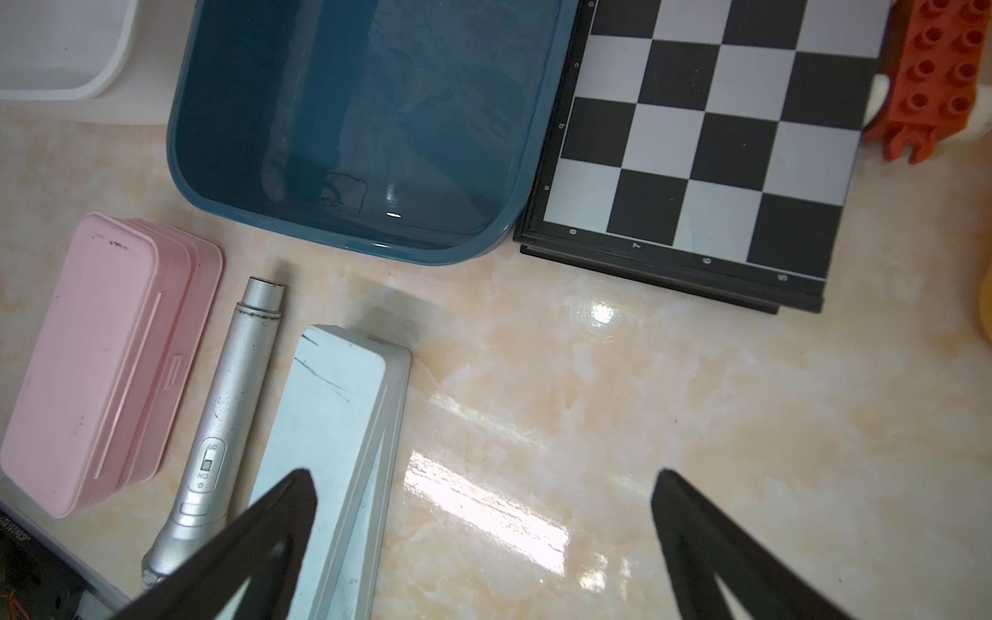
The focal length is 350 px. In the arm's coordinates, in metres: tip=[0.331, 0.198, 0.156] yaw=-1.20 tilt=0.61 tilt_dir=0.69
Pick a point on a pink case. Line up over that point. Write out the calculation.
Pink case: at (125, 319)
Where the gripper would land: (533, 403)
Offset right in the image ≈ -0.284 m
Offset up in the image ≈ 0.051 m
Image right, in the arm's axes = (cos(yaw), sin(yaw)) = (cos(-1.20), sin(-1.20)) = (0.362, -0.932)
Image up, in the arm's axes = (-sin(yaw), cos(yaw)) = (0.932, 0.362)
Move = offset right × image right + offset up × image up = -0.284 × (0.362, -0.932) + 0.051 × (0.932, 0.362) = (-0.055, 0.283) m
Target = tip + move = (0.331, 0.198) + (-0.055, 0.283) = (0.276, 0.481) m
Length of the move = √((-0.055)² + 0.283²) = 0.288 m
Lined up to begin with (within 0.02 m)? 0.288 ≥ 0.02, so no
